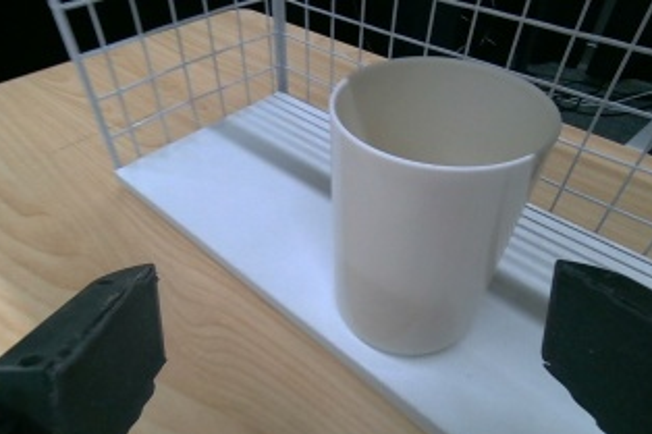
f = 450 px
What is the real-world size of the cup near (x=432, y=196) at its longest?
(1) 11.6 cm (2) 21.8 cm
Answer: (1) 11.6 cm
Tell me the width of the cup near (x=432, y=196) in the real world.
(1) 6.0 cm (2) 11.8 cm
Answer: (1) 6.0 cm
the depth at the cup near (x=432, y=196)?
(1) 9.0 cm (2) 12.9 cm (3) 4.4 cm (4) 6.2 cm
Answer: (2) 12.9 cm
